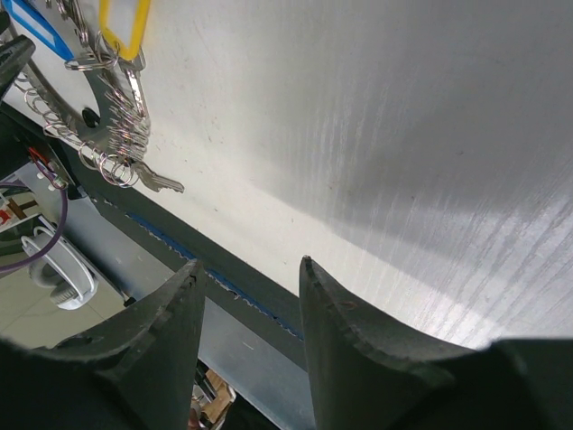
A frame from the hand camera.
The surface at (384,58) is 0.0 centimeters above the tabletop.
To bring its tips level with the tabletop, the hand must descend 3.7 centimeters.
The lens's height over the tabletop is 9.0 centimeters.
